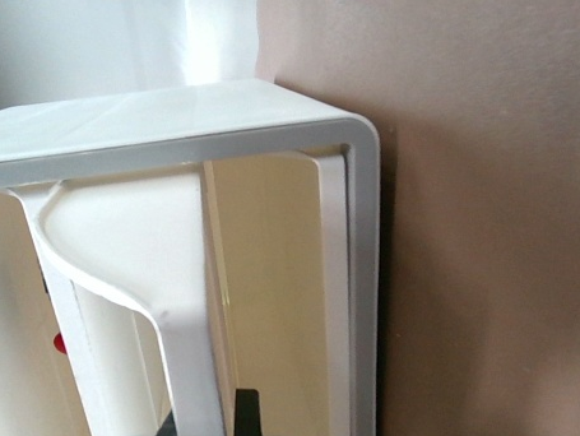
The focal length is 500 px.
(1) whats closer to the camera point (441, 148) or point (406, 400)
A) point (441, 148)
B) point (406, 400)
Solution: A)
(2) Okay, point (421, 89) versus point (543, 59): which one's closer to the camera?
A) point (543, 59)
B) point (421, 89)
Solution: A)
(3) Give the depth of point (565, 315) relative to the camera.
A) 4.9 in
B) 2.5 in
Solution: A)
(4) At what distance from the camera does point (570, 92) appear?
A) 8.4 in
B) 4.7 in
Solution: B)
